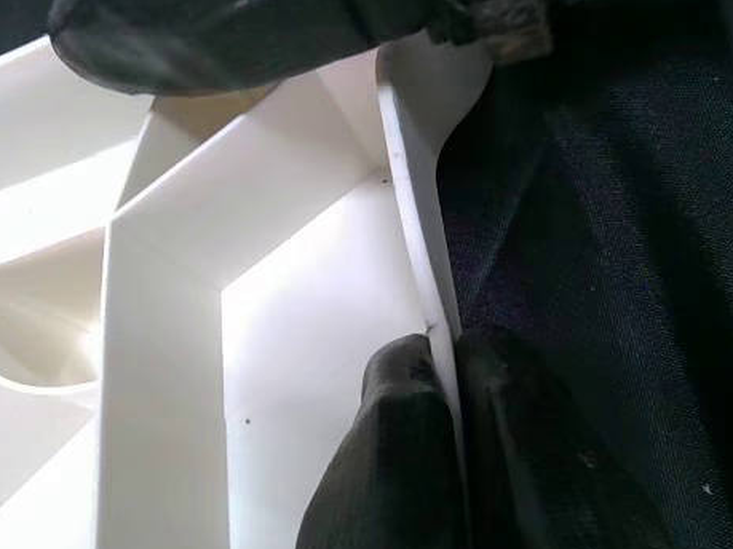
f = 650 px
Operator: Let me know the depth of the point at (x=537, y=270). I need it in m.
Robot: around 0.116 meters
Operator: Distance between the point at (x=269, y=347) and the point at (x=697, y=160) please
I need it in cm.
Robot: around 8.8 centimeters
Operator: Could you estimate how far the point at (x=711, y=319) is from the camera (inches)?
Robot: around 4.0 inches
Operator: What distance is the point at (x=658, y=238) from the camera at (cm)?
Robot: around 10.9 centimeters
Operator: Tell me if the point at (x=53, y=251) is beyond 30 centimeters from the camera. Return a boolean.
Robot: false
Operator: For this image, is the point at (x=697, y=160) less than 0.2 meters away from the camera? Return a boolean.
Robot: true
